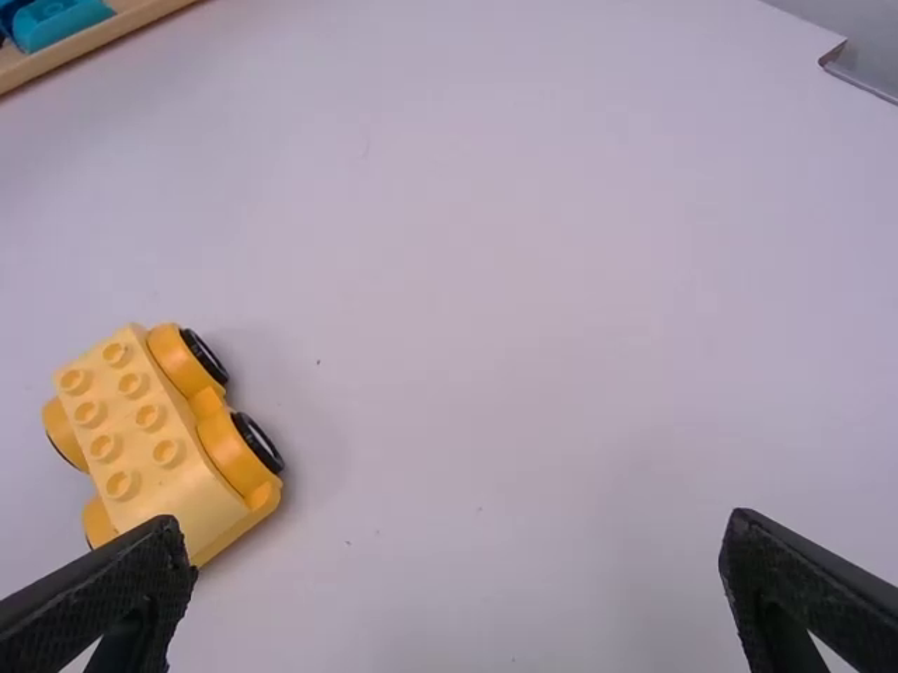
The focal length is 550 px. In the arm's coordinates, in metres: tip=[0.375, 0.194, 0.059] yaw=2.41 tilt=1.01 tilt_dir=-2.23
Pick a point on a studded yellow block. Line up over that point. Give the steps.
Studded yellow block: at (138, 417)
Spot straight below the gripper: (488, 607)
Offset right in the picture ≈ -0.112 m
Offset up in the picture ≈ 0.054 m
Picture right, in the arm's axes = (cos(yaw), sin(yaw)) = (cos(2.41), sin(2.41)) = (-0.744, 0.668)
Picture up, in the arm's axes = (-sin(yaw), cos(yaw)) = (-0.668, -0.744)
Move = offset right × picture right + offset up × picture up = -0.112 × (-0.744, 0.668) + 0.054 × (-0.668, -0.744) = (0.047, -0.115) m
Target = tip + move = (0.375, 0.194) + (0.047, -0.115) = (0.422, 0.079) m
Distance to move = √(0.047² + (-0.115)²) = 0.124 m
Lined up before moving (within 0.02 m)? 0.124 ≥ 0.02, so no
